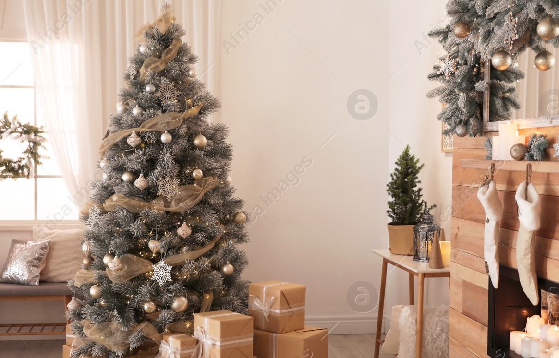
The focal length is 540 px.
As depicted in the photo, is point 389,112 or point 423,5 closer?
point 423,5

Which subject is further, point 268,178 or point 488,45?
point 268,178

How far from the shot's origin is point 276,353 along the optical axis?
9.16 ft

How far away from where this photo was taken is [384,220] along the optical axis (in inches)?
167

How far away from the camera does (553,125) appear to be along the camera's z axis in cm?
185

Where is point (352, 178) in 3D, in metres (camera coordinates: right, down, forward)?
(0.57, 0.00, 4.24)

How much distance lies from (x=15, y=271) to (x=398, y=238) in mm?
2619

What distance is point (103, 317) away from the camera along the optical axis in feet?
9.34

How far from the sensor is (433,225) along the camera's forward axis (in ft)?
9.92

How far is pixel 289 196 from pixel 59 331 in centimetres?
192

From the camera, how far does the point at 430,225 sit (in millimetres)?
3028

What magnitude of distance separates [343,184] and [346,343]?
1213 mm

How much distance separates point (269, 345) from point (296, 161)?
172 centimetres

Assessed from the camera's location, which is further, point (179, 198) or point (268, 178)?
point (268, 178)

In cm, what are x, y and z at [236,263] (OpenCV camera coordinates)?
(-25, 49, 311)

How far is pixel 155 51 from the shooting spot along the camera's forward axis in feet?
9.67

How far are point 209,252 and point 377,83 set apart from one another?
6.87ft

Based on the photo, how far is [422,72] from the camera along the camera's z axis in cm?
367

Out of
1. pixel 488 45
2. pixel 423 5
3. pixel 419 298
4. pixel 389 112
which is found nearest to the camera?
pixel 488 45

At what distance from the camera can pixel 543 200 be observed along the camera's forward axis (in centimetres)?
188

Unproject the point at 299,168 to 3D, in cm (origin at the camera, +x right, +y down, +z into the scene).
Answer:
(16, -8, 419)

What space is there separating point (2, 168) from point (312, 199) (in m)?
2.36

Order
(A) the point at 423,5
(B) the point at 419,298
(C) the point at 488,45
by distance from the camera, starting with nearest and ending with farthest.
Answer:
(C) the point at 488,45 < (B) the point at 419,298 < (A) the point at 423,5
